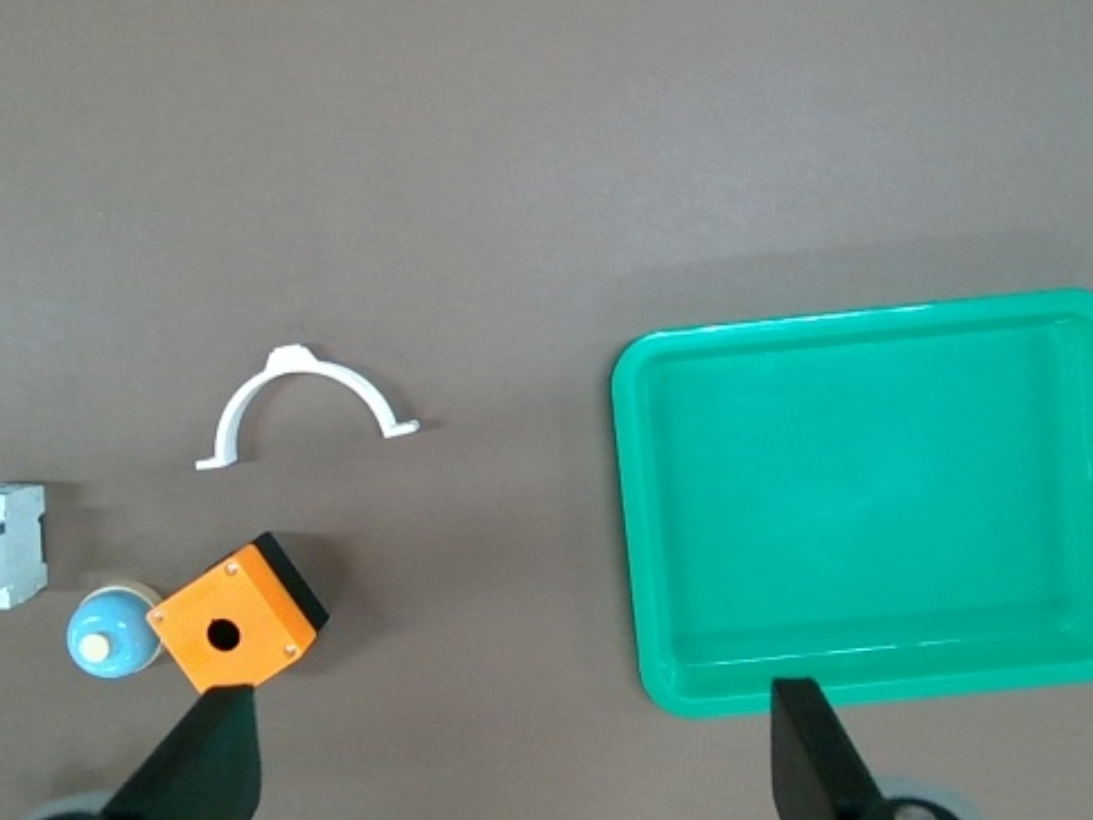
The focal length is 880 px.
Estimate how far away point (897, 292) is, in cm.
58.6
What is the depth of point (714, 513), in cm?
60.4
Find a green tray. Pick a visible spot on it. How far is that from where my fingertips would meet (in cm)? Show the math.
Where the fingertips would meet: pixel (514, 696), depth: about 16.4 cm
Green tray: pixel (875, 500), depth: about 60.0 cm
Forward = object depth - fingertip depth = 60.0 - 16.4 = 43.6 cm
Right of the fingertips: about 21.9 cm
Down from the fingertips: about 2.4 cm
Total distance = sqrt(forward^2 + right^2 + down^2) = sqrt(43.6^2 + 21.9^2 + 2.4^2) = 48.9 cm
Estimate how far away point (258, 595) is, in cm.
54.8
